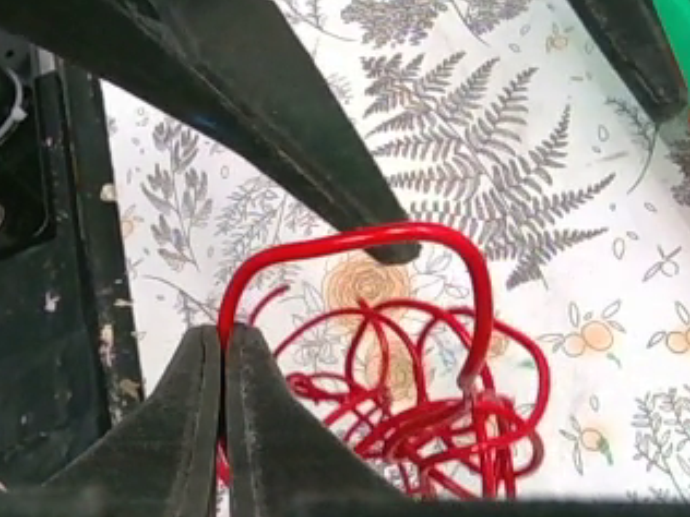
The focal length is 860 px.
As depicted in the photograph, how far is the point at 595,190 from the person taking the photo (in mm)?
393

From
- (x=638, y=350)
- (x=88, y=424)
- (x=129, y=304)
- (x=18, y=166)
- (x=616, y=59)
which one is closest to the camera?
(x=616, y=59)

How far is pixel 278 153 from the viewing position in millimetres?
153

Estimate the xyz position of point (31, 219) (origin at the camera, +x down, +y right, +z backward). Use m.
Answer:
(-0.022, -0.174, -0.459)

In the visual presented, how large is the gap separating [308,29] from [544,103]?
14.0 centimetres

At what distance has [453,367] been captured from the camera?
0.369 metres

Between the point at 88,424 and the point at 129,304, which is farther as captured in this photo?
the point at 129,304

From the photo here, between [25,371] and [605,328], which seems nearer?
[605,328]

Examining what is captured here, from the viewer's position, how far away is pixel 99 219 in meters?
0.458

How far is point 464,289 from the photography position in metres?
0.385

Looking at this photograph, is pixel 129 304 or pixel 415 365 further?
pixel 129 304

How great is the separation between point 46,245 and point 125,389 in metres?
0.105

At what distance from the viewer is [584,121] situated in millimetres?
411

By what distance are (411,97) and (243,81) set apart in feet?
0.982

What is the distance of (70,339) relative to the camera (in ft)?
1.395

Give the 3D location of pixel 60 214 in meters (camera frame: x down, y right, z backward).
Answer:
(-0.024, -0.159, -0.464)

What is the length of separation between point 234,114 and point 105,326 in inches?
11.88

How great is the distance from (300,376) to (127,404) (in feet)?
0.286

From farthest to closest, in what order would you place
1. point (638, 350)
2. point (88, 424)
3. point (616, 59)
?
1. point (88, 424)
2. point (638, 350)
3. point (616, 59)

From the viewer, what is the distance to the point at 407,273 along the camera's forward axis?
1.292 ft

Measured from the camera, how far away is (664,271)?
1.209ft

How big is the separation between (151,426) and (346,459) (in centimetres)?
2.2

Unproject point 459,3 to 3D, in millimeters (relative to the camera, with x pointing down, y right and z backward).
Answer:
(-136, 60, -462)
